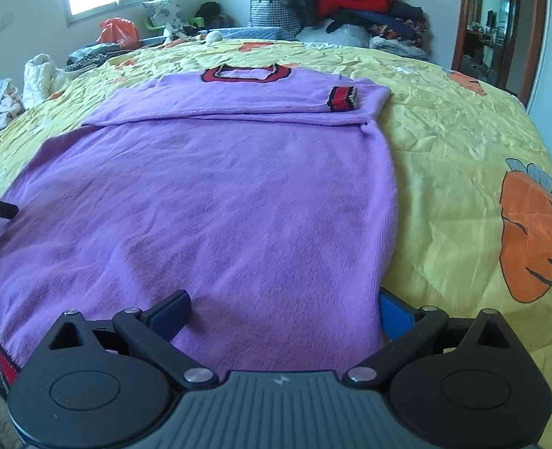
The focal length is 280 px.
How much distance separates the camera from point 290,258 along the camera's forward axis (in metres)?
0.164

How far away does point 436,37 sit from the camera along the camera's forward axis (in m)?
1.606

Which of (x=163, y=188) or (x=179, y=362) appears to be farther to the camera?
(x=163, y=188)

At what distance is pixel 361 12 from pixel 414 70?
1.583 meters

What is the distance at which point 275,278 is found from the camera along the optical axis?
0.155m

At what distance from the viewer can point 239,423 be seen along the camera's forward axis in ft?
0.137

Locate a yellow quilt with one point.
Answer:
[452,134]

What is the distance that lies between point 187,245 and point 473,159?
0.284m

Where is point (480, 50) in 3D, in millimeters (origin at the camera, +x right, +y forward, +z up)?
(2927, 2593, 2518)

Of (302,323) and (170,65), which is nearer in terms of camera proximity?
(302,323)

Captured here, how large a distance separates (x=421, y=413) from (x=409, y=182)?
20.1 centimetres

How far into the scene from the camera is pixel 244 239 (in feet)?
0.581

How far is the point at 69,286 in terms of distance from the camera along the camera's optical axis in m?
0.153

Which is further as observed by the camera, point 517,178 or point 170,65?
point 170,65

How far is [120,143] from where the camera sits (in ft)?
0.966

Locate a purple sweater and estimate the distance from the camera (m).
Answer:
(225, 201), 0.205 m

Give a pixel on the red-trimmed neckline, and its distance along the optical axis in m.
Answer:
(245, 73), 0.460 m

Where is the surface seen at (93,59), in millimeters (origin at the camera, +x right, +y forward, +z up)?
(-883, 956, 797)

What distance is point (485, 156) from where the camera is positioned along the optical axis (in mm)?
240

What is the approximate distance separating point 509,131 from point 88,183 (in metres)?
0.562
